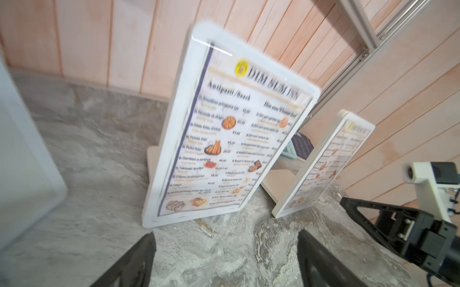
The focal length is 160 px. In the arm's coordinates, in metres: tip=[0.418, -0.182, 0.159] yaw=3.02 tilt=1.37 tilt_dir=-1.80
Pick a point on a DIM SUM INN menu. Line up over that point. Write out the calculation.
DIM SUM INN menu: pixel (246, 110)
Where the gripper would land: below the image
Offset right in the image ≈ 0.008 m
Offset up in the image ≈ 0.104 m
Image right, in the arm's axes = (cos(yaw), sin(yaw)) = (cos(3.02), sin(3.02)) = (-0.993, 0.121)
Image up, in the arm's axes = (-sin(yaw), cos(yaw)) = (-0.121, -0.993)
Move = offset right × image right + offset up × image up = 0.008 × (-0.993, 0.121) + 0.104 × (-0.121, -0.993) = (-0.021, -0.102) m
New position = tip + move = (0.418, -0.182) + (-0.021, -0.102) = (0.397, -0.284) m
Distance to move = √((-0.021)² + (-0.102)²) = 0.104 m
Lined up before moving (within 0.02 m)? 0.104 ≥ 0.02, so no
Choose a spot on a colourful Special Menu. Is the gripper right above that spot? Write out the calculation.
Colourful Special Menu: pixel (350, 136)
Where the gripper would land: below the image
Offset right in the image ≈ 0.233 m
Offset up in the image ≈ 0.189 m
Image right, in the arm's axes = (cos(yaw), sin(yaw)) = (cos(3.02), sin(3.02)) = (-0.993, 0.121)
Image up, in the arm's axes = (-sin(yaw), cos(yaw)) = (-0.121, -0.993)
Move = offset right × image right + offset up × image up = 0.233 × (-0.993, 0.121) + 0.189 × (-0.121, -0.993) = (-0.254, -0.159) m
New position = tip + move = (0.418, -0.182) + (-0.254, -0.159) = (0.164, -0.341) m
Distance to move = √((-0.254)² + (-0.159)²) = 0.300 m
Lined up (within 0.02 m)? 0.300 ≥ 0.02, so no
